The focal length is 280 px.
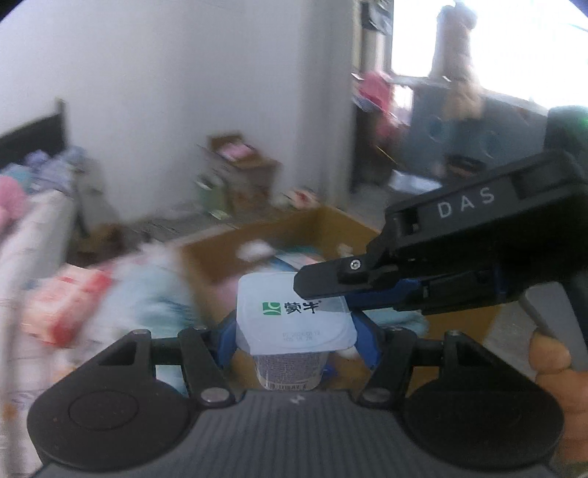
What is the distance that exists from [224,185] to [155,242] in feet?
1.863

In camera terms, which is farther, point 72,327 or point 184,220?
point 184,220

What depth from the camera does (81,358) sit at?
30.3cm

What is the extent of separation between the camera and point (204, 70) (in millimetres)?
1486

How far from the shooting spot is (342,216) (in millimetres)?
474

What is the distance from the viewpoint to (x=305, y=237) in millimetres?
521

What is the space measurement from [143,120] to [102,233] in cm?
78.8

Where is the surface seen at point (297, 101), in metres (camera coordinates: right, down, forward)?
(0.010, -0.848, 1.406)

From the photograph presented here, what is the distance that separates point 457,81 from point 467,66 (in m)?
0.151

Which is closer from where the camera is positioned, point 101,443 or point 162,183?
point 101,443

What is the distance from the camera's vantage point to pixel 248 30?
1.433 metres

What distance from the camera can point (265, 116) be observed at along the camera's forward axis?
1.644 m

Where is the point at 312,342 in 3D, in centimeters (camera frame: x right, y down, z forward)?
(0.8, 4.4, 12.5)

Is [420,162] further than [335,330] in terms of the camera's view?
Yes

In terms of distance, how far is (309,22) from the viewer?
1.184 metres

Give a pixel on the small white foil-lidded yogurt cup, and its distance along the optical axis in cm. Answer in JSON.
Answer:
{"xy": [296, 327], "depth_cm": 13.1}

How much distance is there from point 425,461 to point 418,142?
231.7cm

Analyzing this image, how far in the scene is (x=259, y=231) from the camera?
1.493ft
